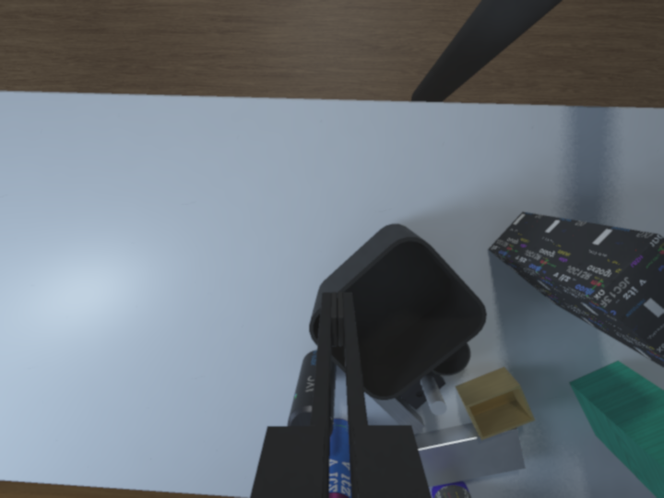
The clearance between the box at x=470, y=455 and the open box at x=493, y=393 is 0.9 cm.
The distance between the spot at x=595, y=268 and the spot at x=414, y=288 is 21.9 cm.
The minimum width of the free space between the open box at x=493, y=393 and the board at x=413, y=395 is 2.3 cm.
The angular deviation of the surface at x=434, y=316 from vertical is 0°.
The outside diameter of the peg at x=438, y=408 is 2.1 cm.
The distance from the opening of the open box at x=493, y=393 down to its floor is 4.1 cm.
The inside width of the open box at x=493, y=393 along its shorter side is 5.3 cm.
